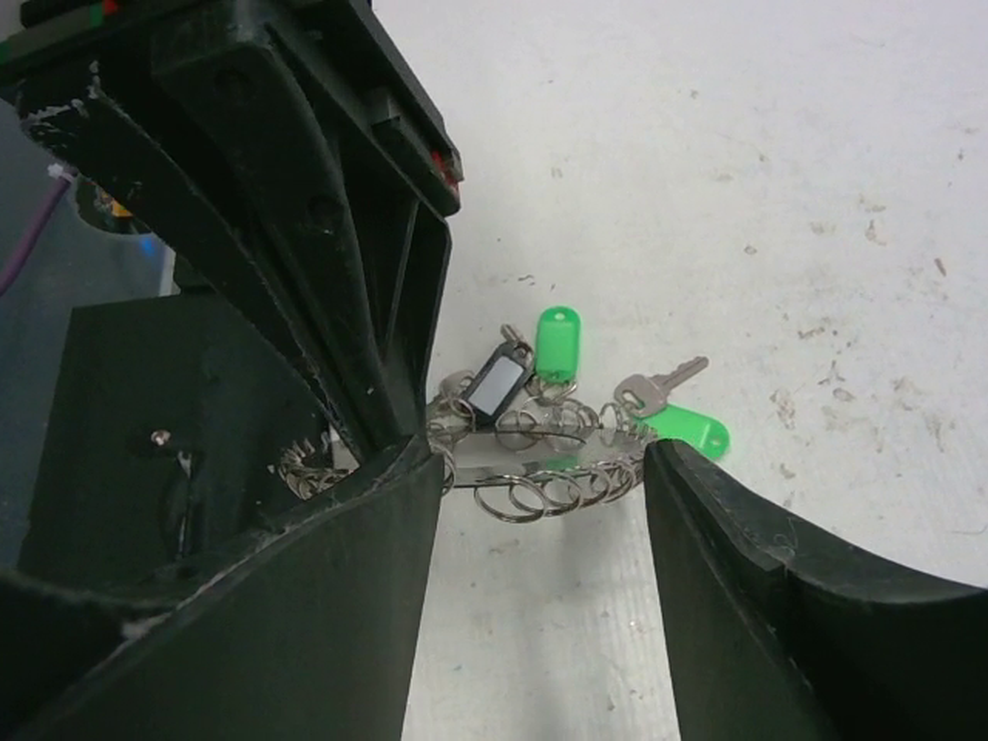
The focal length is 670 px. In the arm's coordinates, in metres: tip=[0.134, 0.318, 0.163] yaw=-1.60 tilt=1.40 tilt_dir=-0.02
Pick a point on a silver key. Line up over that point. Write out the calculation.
Silver key: at (642, 392)
Where the gripper would land: (547, 602)
Gap right in the image: about 0.047 m
Gap up in the image: about 0.102 m
Image right, in the arm's axes = (cos(yaw), sin(yaw)) = (cos(-1.60), sin(-1.60)) = (-0.029, -1.000)
Image up, in the arm's axes = (-sin(yaw), cos(yaw)) = (1.000, -0.029)
Move = gap right * image right + gap up * image up = 0.047 * (-0.029, -1.000) + 0.102 * (1.000, -0.029) = (0.101, -0.050) m
Target = tip + move = (0.134, 0.318) + (0.101, -0.050) = (0.235, 0.268) m
Distance to move = sqrt(0.101^2 + (-0.050)^2) = 0.113 m
Already lined up (within 0.02 m)? 0.113 >= 0.02, so no
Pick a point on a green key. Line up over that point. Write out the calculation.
Green key: at (561, 323)
Where the gripper would land: (547, 602)
Gap right in the image: about 0.006 m
Gap up in the image: about 0.136 m
Image right, in the arm's axes = (cos(yaw), sin(yaw)) = (cos(-1.60), sin(-1.60)) = (-0.029, -1.000)
Image up, in the arm's axes = (-sin(yaw), cos(yaw)) = (1.000, -0.029)
Move = gap right * image right + gap up * image up = 0.006 * (-0.029, -1.000) + 0.136 * (1.000, -0.029) = (0.136, -0.010) m
Target = tip + move = (0.134, 0.318) + (0.136, -0.010) = (0.270, 0.308) m
Distance to move = sqrt(0.136^2 + (-0.010)^2) = 0.136 m
Already lined up (within 0.02 m)? 0.136 >= 0.02, so no
